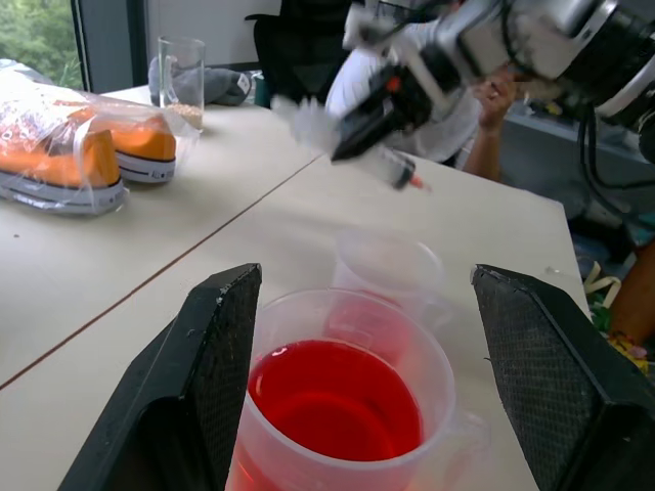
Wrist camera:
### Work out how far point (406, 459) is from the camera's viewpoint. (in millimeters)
134

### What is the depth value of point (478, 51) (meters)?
0.305

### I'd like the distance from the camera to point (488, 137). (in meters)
0.939

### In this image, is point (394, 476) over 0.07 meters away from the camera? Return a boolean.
True

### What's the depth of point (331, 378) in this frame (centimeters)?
21.9

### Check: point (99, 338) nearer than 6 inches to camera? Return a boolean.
False

